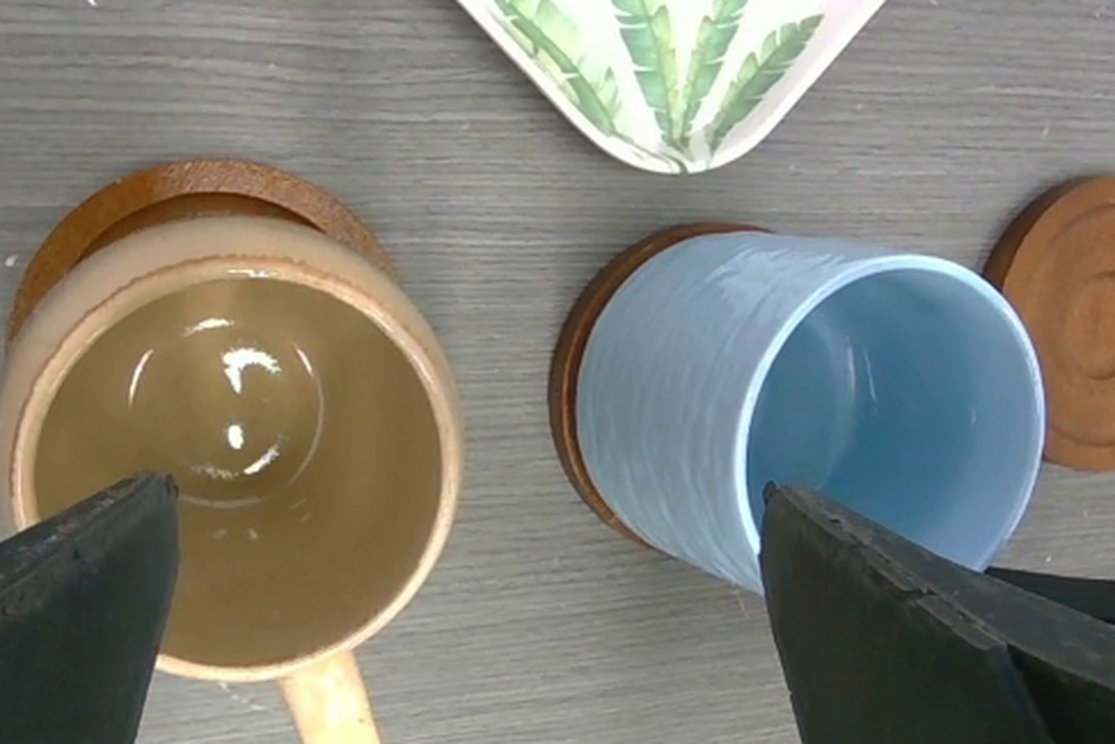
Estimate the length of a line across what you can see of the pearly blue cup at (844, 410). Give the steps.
True span ≈ 12.2 cm
Edges: (575, 410), (1042, 410)
Span in the image = 1042 − 575 = 467 px
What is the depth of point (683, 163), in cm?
29.7
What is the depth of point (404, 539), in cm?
21.3
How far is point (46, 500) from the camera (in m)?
0.189
